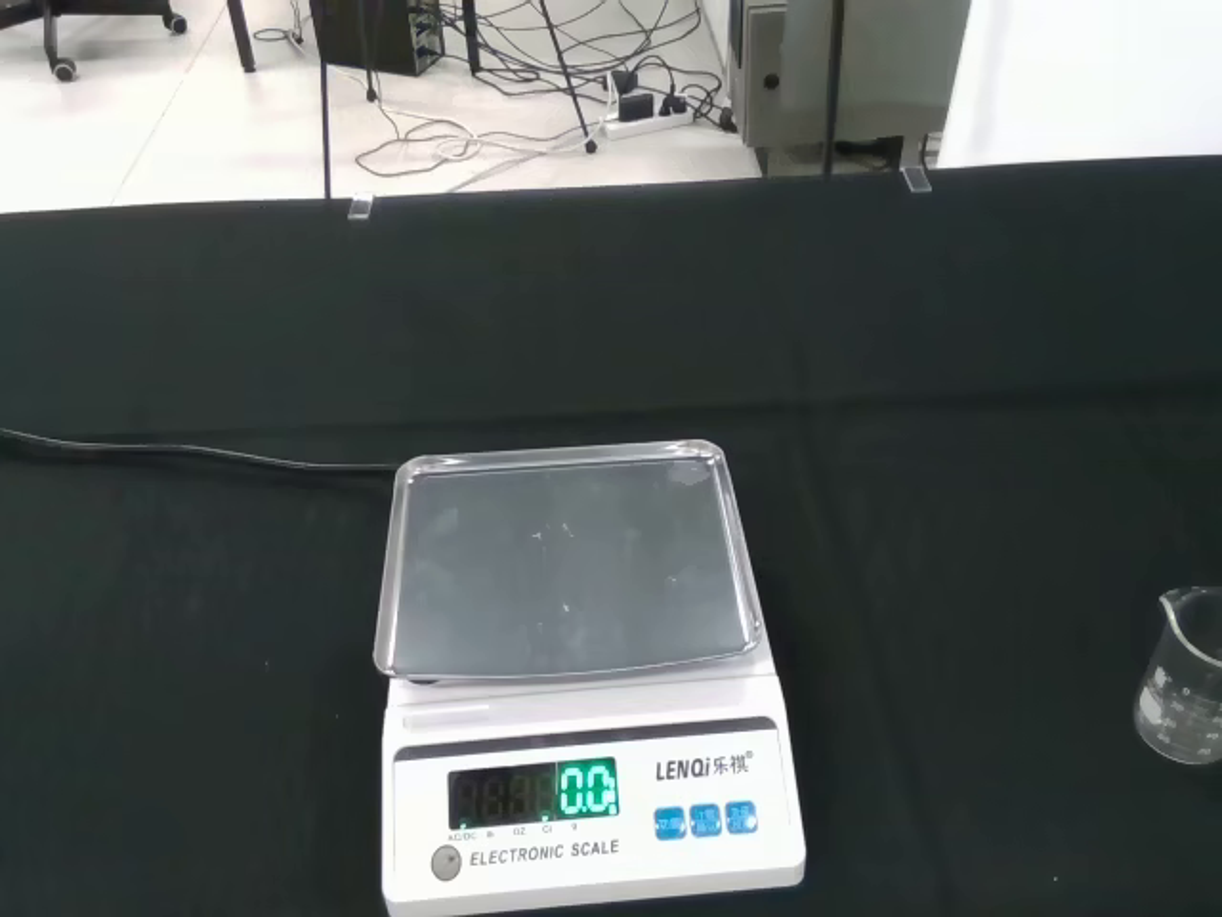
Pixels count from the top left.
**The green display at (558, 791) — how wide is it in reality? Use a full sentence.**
The true width of the green display at (558, 791) is 2.5 centimetres.

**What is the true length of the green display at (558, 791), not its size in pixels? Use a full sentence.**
Taking its longest dimension, the green display at (558, 791) measures about 7.6 centimetres.

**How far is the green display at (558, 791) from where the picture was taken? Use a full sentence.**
Looking through the camera, the green display at (558, 791) is about 53.4 centimetres away.

